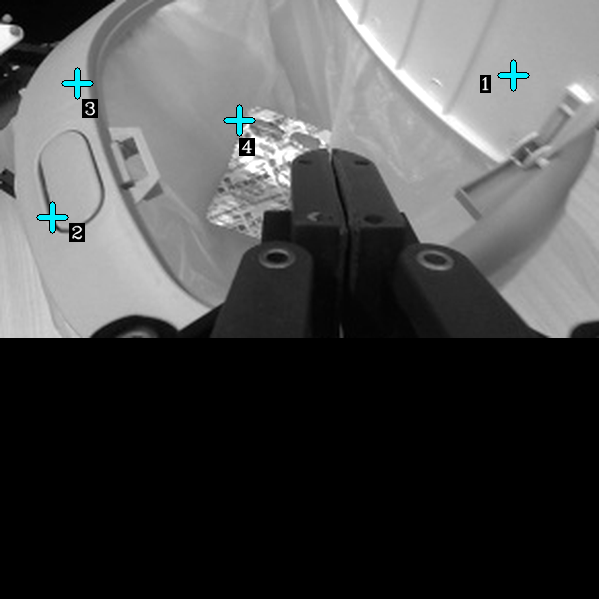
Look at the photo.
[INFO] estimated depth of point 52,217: 0.151m
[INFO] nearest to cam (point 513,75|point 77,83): point 513,75
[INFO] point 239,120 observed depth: 0.274m
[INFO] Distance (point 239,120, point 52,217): 0.140m
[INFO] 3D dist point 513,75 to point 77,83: 0.161m
